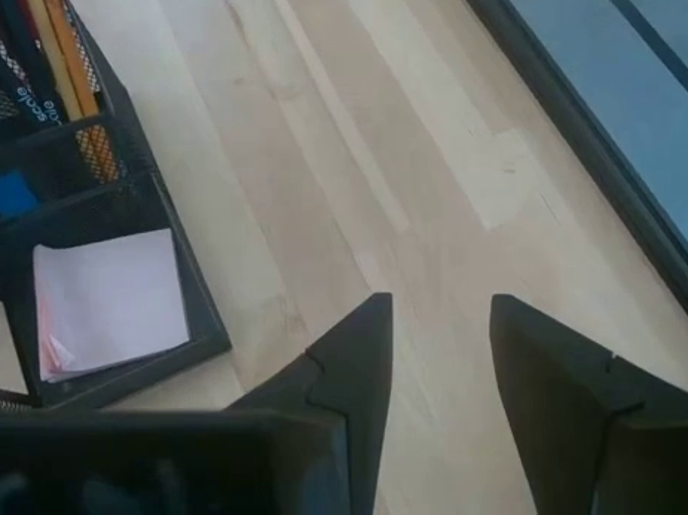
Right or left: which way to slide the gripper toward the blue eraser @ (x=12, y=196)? I'm going with left.
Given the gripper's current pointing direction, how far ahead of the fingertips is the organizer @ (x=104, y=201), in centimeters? 16.0 centimeters from the fingertips.
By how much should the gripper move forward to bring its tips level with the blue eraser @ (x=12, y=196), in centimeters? 16.7 centimeters along the approach axis.
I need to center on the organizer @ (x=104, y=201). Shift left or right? Confirmed: left.
